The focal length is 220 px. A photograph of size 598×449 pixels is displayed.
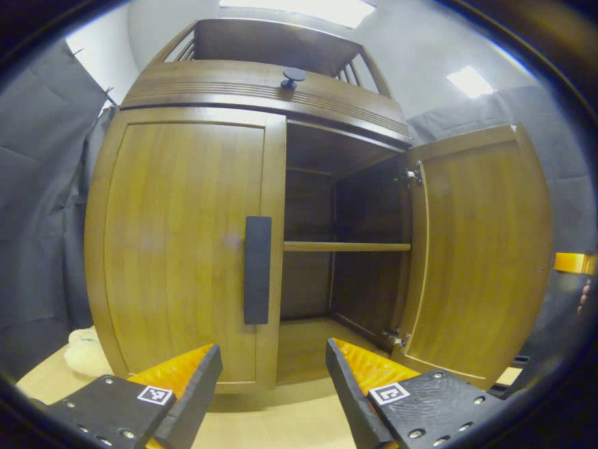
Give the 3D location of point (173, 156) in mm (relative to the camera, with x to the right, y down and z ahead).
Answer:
(-41, -27, 62)

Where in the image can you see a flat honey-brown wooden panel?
(480, 253)

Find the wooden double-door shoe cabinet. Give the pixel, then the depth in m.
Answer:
[268, 102], 0.077 m

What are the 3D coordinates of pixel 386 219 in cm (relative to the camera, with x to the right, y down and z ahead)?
(5.5, -0.4, 13.0)

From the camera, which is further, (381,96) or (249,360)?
(381,96)

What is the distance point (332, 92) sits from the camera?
9.1 cm

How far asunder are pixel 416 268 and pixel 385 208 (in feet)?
0.159

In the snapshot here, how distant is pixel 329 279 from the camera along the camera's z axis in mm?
192

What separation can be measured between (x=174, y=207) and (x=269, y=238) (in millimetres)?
33

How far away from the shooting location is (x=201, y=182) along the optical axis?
0.065 m

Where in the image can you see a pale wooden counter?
(268,429)

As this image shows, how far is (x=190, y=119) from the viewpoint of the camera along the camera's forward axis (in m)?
0.065

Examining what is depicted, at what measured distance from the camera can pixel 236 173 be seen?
0.229 feet

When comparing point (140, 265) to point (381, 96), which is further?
point (381, 96)

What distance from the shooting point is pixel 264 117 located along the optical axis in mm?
76

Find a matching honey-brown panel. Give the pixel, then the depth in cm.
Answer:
(179, 245), 6.2 cm

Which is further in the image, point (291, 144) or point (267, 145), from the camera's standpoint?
point (291, 144)

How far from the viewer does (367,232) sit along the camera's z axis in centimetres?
14.8

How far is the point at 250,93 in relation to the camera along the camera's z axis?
0.247ft

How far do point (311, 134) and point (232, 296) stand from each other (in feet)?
0.283

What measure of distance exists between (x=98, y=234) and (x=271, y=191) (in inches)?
2.53
